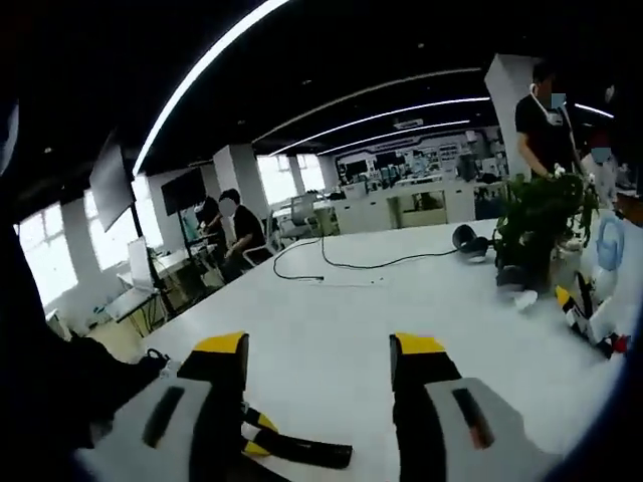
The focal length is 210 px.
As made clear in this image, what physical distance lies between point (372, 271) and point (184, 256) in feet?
7.28

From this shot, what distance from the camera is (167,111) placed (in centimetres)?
183.8

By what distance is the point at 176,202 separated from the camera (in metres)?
1.83

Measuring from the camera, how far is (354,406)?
0.881 feet

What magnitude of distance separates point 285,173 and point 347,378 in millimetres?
5552

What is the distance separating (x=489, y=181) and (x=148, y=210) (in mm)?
6284

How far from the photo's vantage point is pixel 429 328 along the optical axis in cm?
39.8

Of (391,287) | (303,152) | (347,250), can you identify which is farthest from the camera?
(303,152)

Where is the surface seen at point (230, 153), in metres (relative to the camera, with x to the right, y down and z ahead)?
(-1.746, -1.747, 3.630)

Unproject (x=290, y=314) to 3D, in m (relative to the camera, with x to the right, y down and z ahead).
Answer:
(-0.086, 0.215, 0.600)

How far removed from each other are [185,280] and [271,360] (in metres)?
2.25

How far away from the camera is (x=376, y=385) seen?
301 millimetres

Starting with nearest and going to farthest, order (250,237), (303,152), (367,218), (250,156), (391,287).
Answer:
(391,287) < (250,237) < (367,218) < (250,156) < (303,152)

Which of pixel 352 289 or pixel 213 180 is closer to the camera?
pixel 352 289

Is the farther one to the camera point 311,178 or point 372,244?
point 311,178

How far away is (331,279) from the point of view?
0.78 m

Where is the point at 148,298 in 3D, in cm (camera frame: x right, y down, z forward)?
(-71.9, 23.6, 64.9)

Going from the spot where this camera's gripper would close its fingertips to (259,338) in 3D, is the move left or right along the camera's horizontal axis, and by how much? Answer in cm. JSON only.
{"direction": "left", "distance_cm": 17.2}

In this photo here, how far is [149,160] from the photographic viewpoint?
3316 mm

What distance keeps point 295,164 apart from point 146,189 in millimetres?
3946

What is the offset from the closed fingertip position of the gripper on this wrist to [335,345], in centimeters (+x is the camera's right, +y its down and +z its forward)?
(2.2, 17.5, 30.5)

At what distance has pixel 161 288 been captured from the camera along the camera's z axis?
0.84 metres

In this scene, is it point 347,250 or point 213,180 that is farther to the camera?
point 213,180

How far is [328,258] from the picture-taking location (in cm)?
101.6

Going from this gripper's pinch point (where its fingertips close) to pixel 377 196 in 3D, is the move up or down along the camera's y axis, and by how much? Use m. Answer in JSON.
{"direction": "up", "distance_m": 0.651}

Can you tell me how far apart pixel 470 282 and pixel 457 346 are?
0.861 ft

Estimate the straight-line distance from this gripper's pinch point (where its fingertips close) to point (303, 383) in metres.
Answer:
0.31
